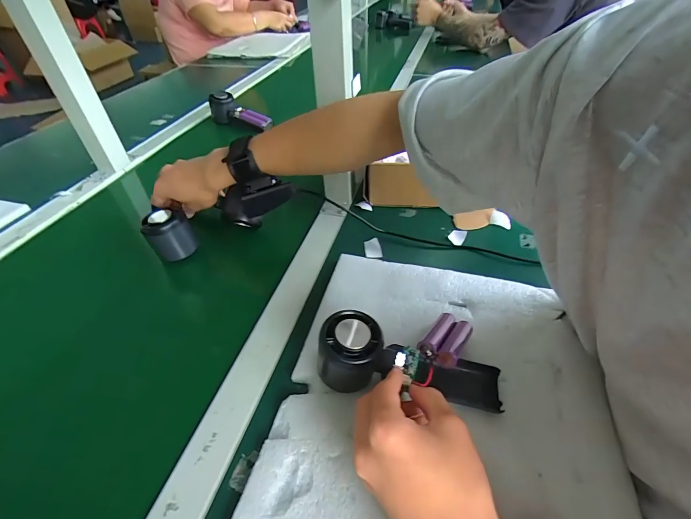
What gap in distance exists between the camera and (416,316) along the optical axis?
1.230ft

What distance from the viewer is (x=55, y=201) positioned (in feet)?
1.905

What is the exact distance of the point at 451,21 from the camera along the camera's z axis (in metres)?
1.332

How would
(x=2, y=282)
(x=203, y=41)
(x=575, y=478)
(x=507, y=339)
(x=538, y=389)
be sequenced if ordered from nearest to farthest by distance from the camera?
(x=575, y=478) → (x=538, y=389) → (x=507, y=339) → (x=2, y=282) → (x=203, y=41)

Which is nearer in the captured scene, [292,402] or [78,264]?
[292,402]

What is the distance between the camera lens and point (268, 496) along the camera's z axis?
26.0 centimetres

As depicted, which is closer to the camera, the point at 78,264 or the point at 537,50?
the point at 537,50

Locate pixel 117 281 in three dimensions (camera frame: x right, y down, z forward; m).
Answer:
(-0.367, 0.036, 0.573)

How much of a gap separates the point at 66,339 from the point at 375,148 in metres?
0.552

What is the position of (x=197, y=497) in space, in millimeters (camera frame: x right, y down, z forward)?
(-113, 183, 270)

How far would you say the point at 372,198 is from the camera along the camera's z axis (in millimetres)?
528

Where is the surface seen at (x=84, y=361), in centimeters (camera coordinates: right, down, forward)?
(-41.1, 16.0, 55.8)

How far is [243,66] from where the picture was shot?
3.976 feet

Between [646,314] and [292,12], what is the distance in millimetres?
1754

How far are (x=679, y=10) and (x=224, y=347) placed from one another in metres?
0.649

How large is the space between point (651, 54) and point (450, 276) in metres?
0.268

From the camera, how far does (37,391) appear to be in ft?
1.713

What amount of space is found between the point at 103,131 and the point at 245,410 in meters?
0.571

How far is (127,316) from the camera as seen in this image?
0.581m

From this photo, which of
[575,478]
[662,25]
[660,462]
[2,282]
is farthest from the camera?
[2,282]

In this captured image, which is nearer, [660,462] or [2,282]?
[660,462]

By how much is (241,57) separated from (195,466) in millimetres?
1331

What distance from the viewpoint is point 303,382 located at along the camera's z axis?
0.334 meters
